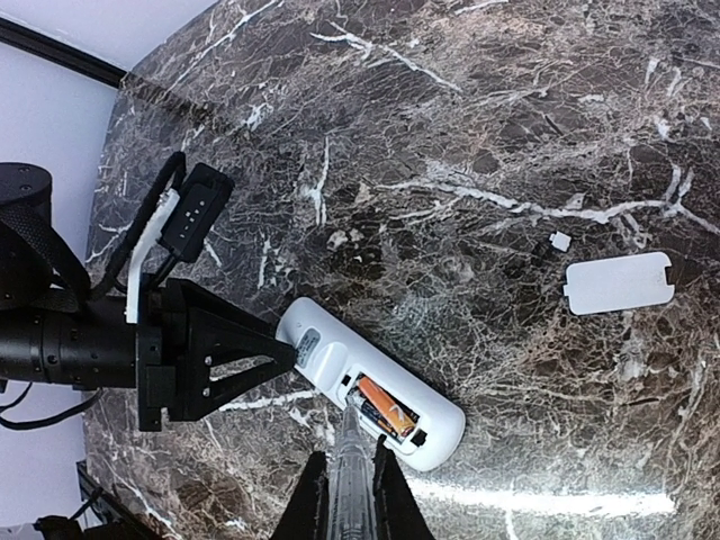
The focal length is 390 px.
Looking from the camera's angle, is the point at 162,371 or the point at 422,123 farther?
the point at 422,123

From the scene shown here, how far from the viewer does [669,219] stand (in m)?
0.156

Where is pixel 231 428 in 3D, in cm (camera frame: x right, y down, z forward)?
(-10.0, 13.3, 29.9)

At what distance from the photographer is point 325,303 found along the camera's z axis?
0.264m

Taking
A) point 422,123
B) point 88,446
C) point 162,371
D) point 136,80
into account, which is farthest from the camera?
point 136,80

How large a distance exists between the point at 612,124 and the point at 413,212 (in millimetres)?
137

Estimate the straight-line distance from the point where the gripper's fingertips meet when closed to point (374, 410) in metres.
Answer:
0.121

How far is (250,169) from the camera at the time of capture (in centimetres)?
32.4

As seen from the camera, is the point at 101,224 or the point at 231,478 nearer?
the point at 231,478

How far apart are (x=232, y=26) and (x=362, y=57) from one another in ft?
0.744

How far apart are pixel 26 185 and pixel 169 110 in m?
0.347

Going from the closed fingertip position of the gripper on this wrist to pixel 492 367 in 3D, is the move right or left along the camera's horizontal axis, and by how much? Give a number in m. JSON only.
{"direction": "right", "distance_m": 0.079}

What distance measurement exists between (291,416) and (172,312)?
12.6cm

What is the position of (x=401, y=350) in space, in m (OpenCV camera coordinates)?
(0.031, 0.048, 0.230)

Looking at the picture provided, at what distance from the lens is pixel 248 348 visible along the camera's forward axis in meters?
0.218

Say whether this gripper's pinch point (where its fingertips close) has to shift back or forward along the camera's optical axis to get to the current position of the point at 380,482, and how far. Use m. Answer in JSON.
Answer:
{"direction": "back", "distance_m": 0.021}

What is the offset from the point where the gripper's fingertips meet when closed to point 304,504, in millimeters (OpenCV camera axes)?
(-9, -6, -28)

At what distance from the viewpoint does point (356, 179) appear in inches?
10.37

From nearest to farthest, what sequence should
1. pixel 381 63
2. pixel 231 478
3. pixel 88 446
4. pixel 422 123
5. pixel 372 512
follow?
pixel 372 512 < pixel 422 123 < pixel 381 63 < pixel 231 478 < pixel 88 446

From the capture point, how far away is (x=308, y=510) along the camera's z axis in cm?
6.4

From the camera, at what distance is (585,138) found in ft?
0.607

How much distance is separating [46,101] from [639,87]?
801 millimetres

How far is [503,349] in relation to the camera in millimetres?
199

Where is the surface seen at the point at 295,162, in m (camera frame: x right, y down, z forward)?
(-0.043, -0.086, 0.297)

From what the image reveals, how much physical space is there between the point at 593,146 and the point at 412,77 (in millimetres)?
135

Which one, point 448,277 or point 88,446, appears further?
point 88,446

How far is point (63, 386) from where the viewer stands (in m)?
0.498
